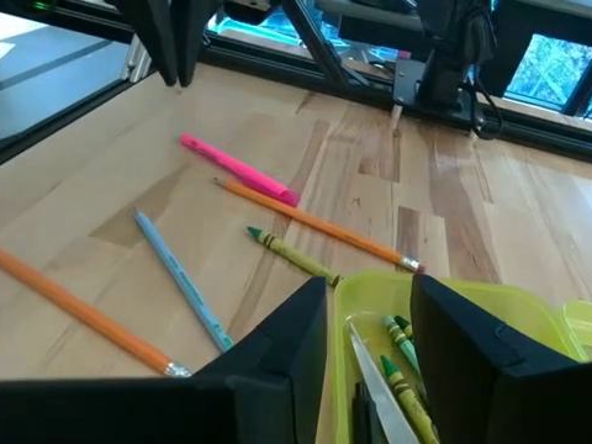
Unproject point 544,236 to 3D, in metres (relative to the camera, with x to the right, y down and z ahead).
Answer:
(0.236, 0.013, 0.364)

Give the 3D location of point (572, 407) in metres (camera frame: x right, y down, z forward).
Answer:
(0.030, 0.020, 0.041)

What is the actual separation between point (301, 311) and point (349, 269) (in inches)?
8.41

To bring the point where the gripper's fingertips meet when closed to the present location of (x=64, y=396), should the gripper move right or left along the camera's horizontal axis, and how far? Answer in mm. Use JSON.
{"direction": "left", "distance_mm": 40}

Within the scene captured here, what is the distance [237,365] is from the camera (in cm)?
6.2

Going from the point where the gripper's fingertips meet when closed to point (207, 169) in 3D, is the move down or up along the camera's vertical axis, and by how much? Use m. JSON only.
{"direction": "up", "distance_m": 0.066}

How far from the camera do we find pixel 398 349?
0.791 ft

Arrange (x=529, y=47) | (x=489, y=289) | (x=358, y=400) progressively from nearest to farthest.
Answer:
(x=358, y=400)
(x=489, y=289)
(x=529, y=47)

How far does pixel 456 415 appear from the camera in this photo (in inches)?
2.83

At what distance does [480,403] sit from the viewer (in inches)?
2.46

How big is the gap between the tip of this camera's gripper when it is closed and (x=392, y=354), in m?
0.150

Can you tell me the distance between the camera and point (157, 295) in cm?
25.1

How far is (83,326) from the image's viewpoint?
22.8 cm

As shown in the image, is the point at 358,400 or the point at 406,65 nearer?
the point at 358,400

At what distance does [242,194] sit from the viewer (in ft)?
1.115

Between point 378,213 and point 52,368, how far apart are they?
25.3 cm

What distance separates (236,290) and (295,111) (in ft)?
0.934

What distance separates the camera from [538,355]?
59 millimetres

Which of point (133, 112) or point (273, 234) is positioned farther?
point (133, 112)

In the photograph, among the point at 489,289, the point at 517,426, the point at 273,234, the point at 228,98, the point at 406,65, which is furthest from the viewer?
the point at 406,65

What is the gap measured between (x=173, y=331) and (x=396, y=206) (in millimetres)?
221

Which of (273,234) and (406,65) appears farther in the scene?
(406,65)

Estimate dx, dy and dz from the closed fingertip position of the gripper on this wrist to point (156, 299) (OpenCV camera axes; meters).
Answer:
(-0.103, 0.027, 0.141)

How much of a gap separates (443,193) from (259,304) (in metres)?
0.233

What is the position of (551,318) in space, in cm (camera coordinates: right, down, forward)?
(16.6, 6.3, 24.8)

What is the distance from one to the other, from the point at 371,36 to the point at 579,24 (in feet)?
1.248

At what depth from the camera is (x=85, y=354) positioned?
21.6 centimetres
